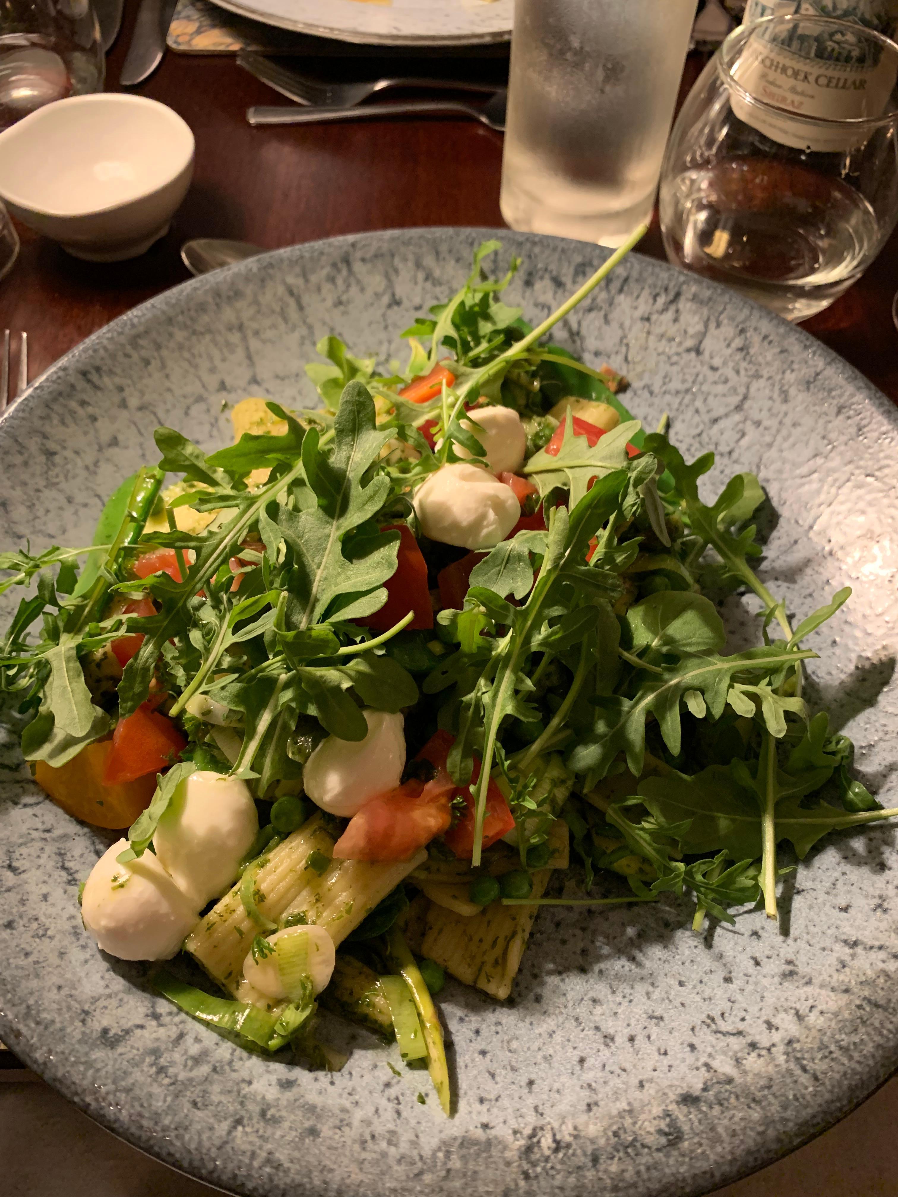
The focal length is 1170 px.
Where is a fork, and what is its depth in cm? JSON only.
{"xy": [340, 91], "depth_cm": 52.4}
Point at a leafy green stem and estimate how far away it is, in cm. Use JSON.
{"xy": [548, 321], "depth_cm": 33.2}
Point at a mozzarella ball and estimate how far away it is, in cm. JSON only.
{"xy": [206, 834], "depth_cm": 27.3}
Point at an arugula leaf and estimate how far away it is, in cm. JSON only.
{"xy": [523, 639], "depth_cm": 27.1}
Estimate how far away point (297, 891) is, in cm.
27.2
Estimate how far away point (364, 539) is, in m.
0.281
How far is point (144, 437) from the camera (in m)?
0.360
